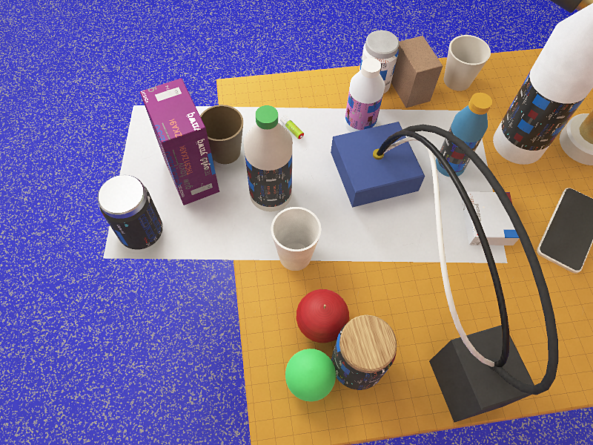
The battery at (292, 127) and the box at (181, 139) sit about 25.2cm from each other.
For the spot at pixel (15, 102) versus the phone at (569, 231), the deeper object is the spot at pixel (15, 102).
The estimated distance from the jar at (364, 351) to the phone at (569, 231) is 42.7cm.
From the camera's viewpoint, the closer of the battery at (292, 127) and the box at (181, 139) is the box.
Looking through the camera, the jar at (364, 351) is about 61.6cm away.
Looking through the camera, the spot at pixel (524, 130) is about 82.1cm away.
